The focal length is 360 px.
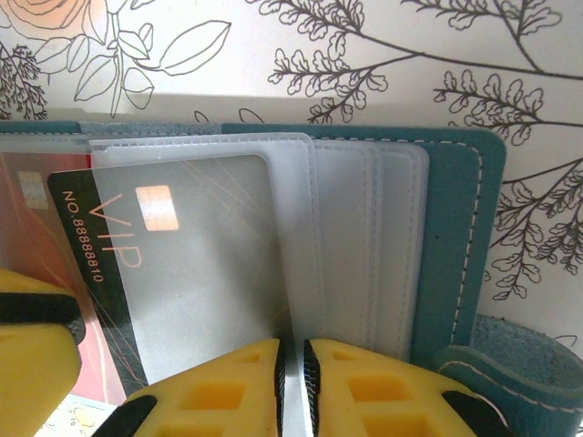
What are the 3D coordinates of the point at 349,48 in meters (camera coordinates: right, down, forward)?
(0.011, -0.034, 0.071)

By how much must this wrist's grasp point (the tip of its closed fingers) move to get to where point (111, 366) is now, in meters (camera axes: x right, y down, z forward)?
(-0.057, 0.010, 0.015)

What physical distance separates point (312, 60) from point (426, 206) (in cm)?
3.8

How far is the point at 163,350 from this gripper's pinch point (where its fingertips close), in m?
0.038

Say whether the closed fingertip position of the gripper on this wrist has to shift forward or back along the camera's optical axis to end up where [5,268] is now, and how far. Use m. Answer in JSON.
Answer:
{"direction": "forward", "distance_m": 0.018}

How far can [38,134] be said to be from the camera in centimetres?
9.6

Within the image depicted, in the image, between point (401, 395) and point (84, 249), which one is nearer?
point (401, 395)

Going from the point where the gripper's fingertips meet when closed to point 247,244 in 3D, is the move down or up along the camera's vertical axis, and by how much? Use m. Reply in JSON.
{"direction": "up", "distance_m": 0.030}

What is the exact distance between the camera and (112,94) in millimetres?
91

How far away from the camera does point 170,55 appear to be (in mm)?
83

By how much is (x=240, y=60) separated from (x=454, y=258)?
61mm

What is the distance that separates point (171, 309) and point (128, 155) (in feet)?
0.131

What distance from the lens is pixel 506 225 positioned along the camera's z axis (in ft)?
0.237

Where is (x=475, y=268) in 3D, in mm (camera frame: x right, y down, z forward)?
(35, 10, 68)

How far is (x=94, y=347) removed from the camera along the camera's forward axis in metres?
0.108

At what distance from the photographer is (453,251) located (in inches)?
2.69

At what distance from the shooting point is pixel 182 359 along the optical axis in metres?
0.097

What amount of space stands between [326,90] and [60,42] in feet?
0.236

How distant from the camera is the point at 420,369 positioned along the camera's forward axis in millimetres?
70

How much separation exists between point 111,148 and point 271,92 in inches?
1.50

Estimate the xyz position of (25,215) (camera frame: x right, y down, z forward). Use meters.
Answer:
(-0.077, -0.001, 0.101)

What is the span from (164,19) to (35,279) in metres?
0.085

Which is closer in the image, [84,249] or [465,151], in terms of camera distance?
[465,151]

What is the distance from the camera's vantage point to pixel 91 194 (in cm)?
8.3
